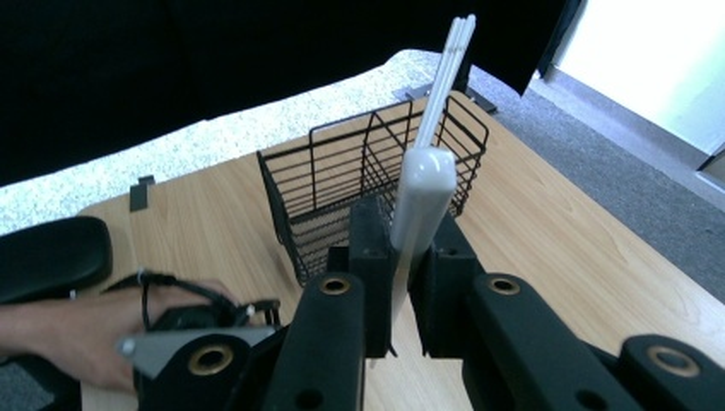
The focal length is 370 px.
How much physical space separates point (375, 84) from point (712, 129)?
1.340 m

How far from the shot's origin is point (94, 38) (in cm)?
93.6

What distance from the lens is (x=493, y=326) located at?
0.198 feet

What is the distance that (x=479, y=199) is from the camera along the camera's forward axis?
48.6 cm

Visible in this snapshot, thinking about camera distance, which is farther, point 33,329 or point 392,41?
point 392,41

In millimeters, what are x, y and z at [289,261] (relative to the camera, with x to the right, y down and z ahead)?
(-81, 63, 418)

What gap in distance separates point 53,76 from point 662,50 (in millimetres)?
2005

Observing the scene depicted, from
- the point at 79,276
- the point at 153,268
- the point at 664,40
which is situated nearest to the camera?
the point at 79,276

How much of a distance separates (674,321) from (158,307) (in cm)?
48.6

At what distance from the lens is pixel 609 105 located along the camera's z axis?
164.0 cm

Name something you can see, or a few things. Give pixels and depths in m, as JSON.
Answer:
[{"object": "white utensil", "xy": [419, 206], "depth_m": 0.068}]

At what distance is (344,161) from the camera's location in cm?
52.1

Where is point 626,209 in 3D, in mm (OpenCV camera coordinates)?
(948, 18, 1321)

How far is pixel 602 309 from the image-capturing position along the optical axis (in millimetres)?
389

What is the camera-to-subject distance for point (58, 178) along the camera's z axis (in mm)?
1358

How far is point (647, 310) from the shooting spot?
0.388m

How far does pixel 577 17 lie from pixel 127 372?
6.566 ft

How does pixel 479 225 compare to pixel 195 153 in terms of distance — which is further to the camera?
pixel 195 153
